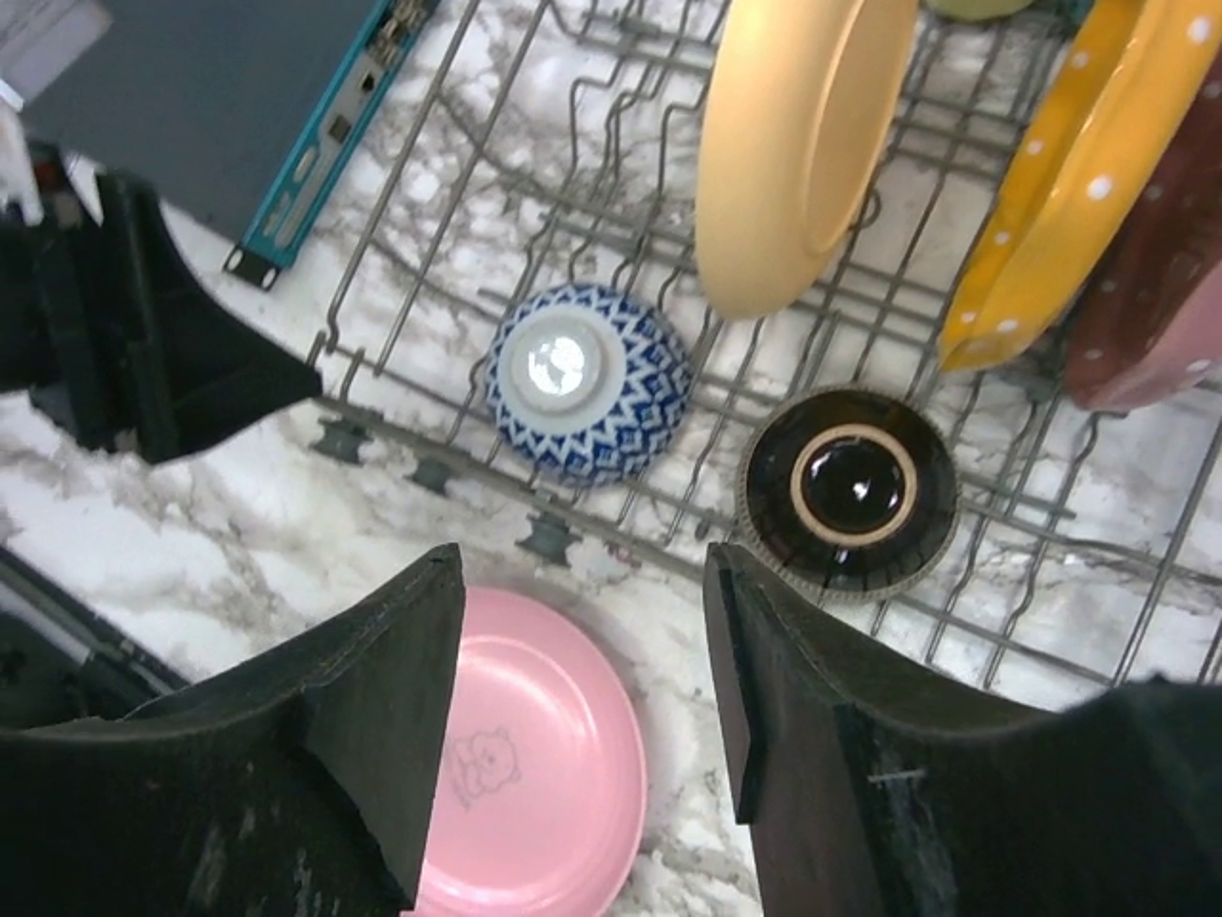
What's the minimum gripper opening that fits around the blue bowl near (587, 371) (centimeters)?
Best guess: 10.8 cm.
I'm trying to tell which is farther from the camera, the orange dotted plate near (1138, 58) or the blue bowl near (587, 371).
It would be the blue bowl.
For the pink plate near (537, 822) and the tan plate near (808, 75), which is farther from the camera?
Probably the pink plate.
